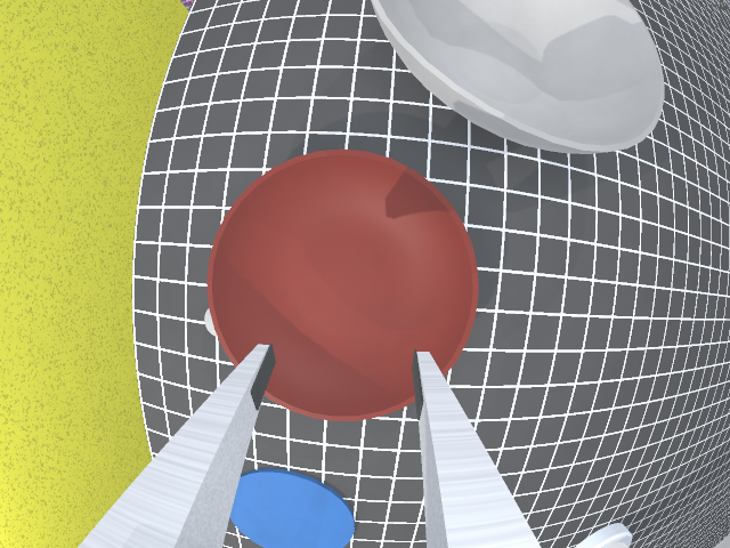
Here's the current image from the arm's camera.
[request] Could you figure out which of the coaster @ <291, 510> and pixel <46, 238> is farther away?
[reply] pixel <46, 238>
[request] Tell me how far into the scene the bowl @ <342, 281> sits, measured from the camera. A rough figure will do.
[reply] approximately 17 cm
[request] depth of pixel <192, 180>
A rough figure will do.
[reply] approximately 18 cm
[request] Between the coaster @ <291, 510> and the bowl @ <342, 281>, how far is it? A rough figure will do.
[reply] approximately 17 cm
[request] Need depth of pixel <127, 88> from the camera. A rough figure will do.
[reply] approximately 44 cm
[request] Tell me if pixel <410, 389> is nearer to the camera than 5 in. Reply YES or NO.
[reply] NO
